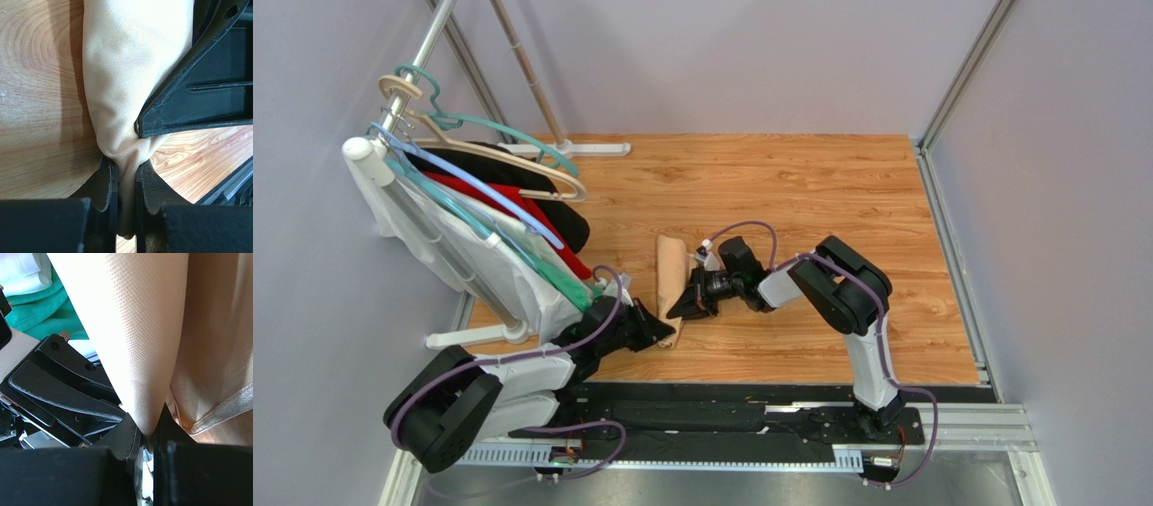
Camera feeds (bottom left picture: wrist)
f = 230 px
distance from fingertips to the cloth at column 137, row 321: 8 cm
